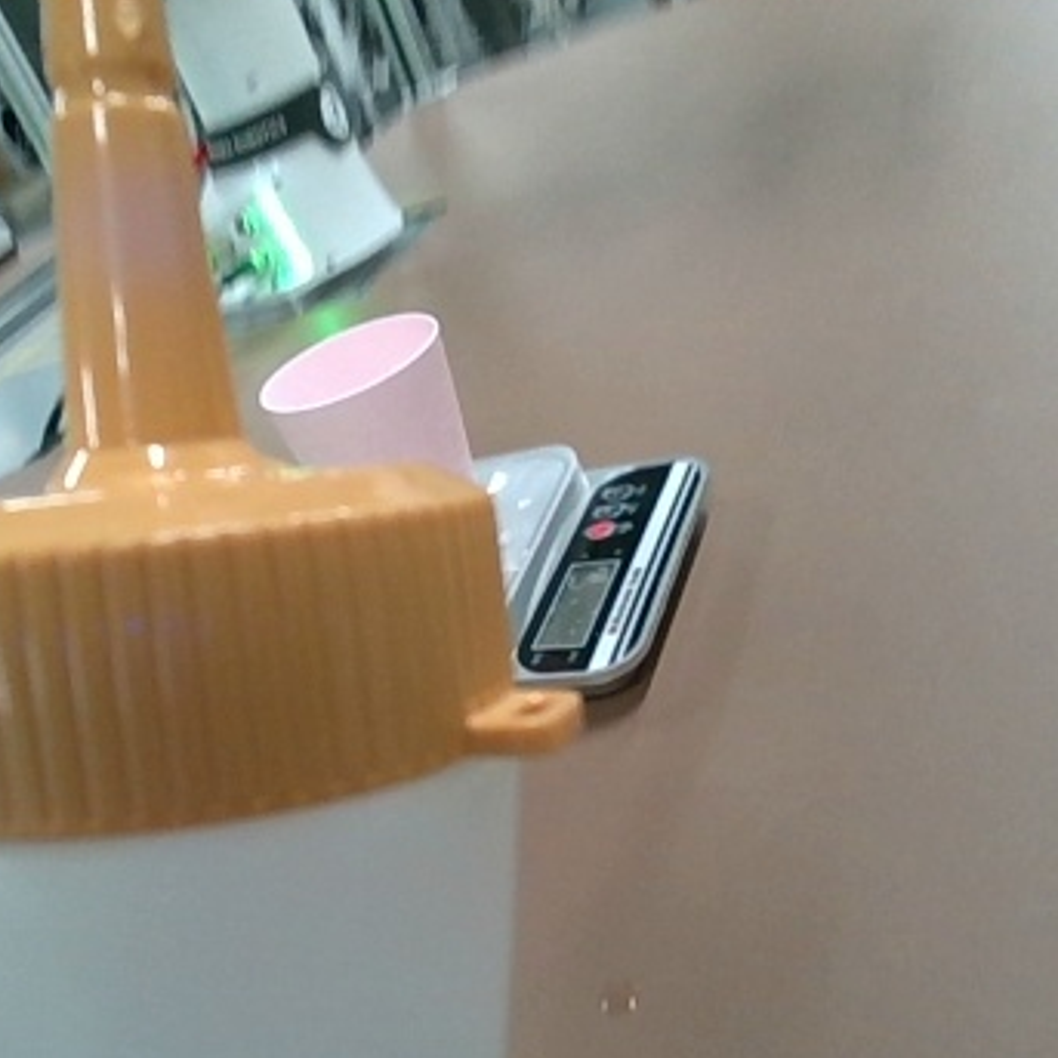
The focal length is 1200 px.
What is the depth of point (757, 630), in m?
0.44
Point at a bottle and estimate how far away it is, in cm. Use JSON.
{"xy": [189, 723], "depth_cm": 7.3}
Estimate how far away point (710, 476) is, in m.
0.54
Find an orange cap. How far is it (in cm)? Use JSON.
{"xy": [208, 633], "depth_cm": 7.3}
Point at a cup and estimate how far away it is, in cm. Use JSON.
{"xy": [368, 399], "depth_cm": 44.5}
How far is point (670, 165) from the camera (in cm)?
92.4
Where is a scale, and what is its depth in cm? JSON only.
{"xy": [593, 541], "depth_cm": 49.1}
